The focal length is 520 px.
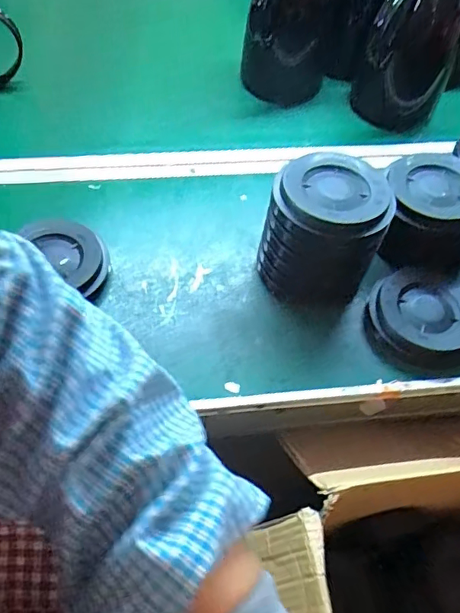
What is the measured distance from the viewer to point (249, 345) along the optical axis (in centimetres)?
56.1

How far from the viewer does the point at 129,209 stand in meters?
0.659

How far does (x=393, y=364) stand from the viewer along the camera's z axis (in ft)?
1.865

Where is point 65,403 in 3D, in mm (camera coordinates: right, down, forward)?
(-73, 43, 224)

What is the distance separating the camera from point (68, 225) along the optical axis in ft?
1.949

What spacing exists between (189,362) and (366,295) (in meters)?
0.225

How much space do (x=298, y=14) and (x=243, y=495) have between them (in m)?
0.710

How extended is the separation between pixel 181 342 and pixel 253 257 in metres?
0.148

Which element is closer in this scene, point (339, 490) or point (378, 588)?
point (339, 490)

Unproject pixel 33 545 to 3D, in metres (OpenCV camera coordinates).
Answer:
(-0.127, 0.154, 0.323)

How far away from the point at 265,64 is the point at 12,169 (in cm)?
40.3

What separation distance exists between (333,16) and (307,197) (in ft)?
1.279

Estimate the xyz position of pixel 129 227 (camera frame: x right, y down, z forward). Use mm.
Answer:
(-125, -98, 640)

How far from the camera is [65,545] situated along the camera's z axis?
0.226 meters

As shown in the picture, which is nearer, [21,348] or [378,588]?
[21,348]

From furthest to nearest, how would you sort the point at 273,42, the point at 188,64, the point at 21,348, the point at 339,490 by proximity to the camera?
the point at 188,64 > the point at 273,42 > the point at 339,490 > the point at 21,348

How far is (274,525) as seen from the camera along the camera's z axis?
1.688ft

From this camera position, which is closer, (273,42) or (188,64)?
(273,42)

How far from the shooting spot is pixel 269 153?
0.722m

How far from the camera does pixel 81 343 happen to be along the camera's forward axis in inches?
9.61

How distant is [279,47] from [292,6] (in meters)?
0.057

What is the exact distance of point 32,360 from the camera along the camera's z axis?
0.225 metres

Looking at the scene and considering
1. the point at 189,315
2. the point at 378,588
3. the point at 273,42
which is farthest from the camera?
the point at 273,42
